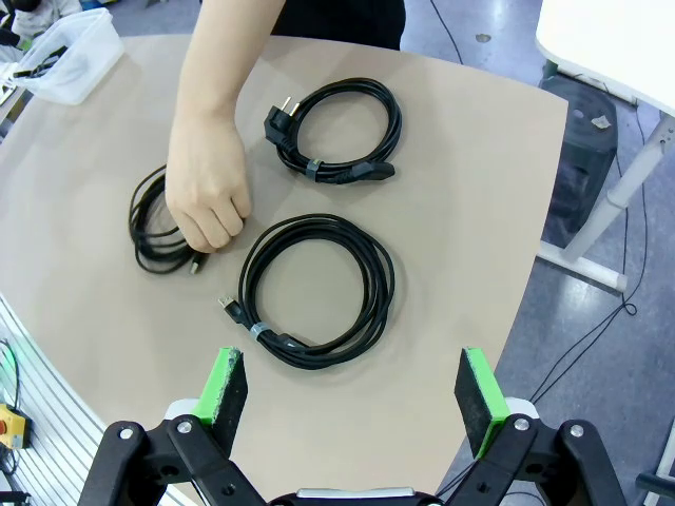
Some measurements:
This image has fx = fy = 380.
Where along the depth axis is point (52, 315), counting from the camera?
17.5 inches

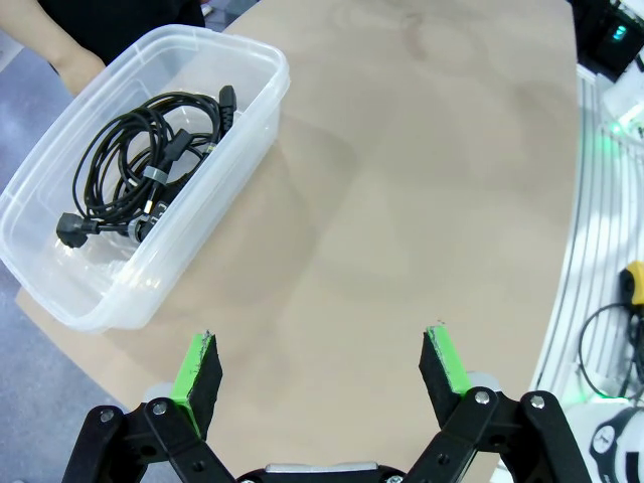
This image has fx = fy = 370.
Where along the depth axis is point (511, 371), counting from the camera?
13.4 inches

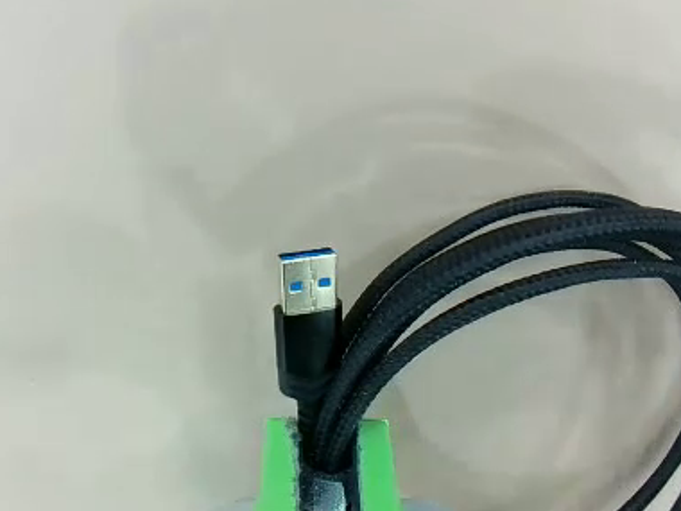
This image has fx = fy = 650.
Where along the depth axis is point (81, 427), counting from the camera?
7.1 inches

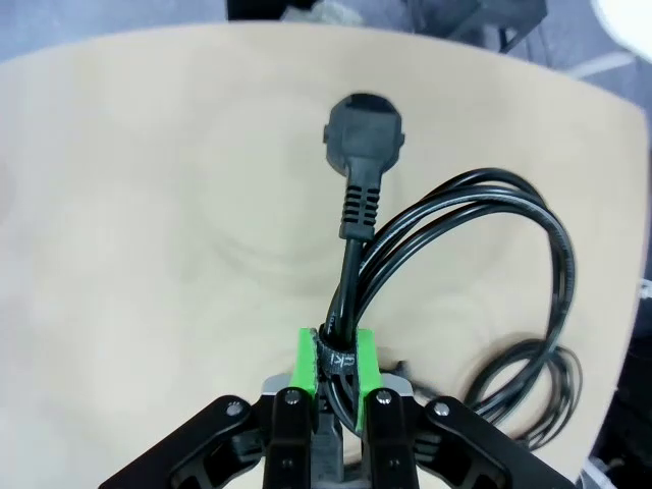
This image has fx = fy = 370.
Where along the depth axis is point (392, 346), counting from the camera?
12.2 inches

